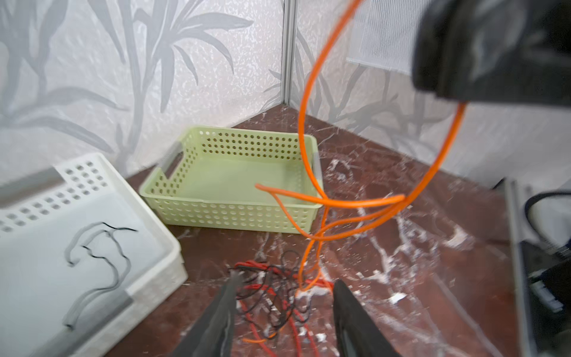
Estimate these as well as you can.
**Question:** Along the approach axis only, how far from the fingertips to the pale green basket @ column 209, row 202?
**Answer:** Close to 20.0 centimeters.

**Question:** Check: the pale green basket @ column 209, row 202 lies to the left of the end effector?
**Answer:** Yes.

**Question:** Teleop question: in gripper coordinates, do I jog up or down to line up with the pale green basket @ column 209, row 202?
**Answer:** Move the gripper down.

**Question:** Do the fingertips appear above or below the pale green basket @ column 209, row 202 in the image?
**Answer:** In the image, the fingertips are below the pale green basket @ column 209, row 202.

